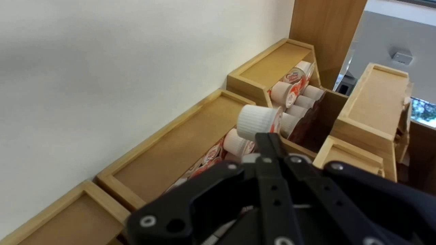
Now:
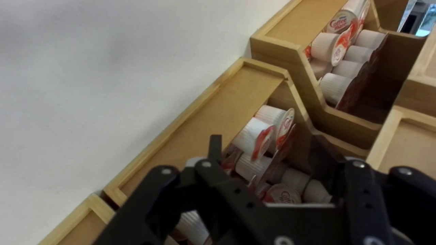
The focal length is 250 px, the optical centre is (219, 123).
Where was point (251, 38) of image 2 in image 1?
[228, 76]
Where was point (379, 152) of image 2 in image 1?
[318, 164]
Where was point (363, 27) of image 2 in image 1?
[309, 83]
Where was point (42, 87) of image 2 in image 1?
[83, 76]
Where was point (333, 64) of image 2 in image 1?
[286, 106]
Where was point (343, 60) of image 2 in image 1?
[294, 104]
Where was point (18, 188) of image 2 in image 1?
[37, 156]
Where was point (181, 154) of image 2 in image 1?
[167, 154]
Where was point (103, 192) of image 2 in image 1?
[95, 178]
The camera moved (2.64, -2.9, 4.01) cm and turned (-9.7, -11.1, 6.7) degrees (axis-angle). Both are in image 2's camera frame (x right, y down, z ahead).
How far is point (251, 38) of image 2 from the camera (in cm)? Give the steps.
In image 1: (228, 76)
Lens distortion: small
Without the rotation = (228, 76) rotated by (9.7, 11.1, -6.7) degrees = (270, 25)
Disparity in x = 270 - 251 = 19 px
Pixels from centre = 270 - 219 = 51 px
Depth = (focal length * move right - pixels from centre * move ahead) / disparity = (250 * 2.64 - 51 * 4.01) / 19 = (660 - 204.51) / 19 = 455.49 / 19 = 24.0 cm
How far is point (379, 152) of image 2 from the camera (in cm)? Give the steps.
In image 1: (318, 164)
Lens distortion: small
Without the rotation = (318, 164) rotated by (9.7, 11.1, -6.7) degrees = (380, 107)
Disparity in y = 107 - 152 = -45 px
Pixels from centre = 107 - 123 = -16 px
Depth = (focal length * move down - pixels from centre * move ahead) / disparity = (250 * (-2.9) - (-16) * 4.01) / (-45) = (-725 - (-64.16)) / (-45) = -660.84 / (-45) = 14.7 cm
